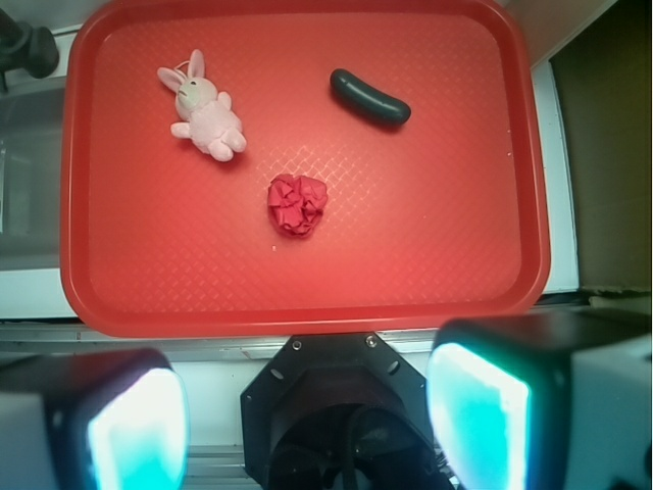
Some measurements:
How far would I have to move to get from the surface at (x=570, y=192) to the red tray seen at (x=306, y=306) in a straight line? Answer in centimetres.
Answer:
~26.2 cm.
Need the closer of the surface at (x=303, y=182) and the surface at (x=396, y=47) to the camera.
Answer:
The surface at (x=303, y=182).
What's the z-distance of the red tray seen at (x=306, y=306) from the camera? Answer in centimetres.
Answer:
~27.8 cm.
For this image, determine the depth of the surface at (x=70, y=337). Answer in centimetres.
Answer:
~27.6 cm.
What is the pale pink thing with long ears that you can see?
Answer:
It is a small plush bunny toy.
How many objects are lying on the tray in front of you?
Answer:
There are three objects on the tray.
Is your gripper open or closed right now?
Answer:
My gripper is open, with its two fingers spread wide apart.
